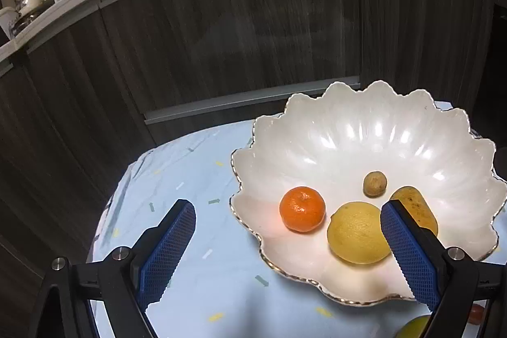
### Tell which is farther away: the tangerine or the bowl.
the bowl

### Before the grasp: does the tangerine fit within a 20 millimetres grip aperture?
no

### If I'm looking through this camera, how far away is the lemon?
~184 millimetres

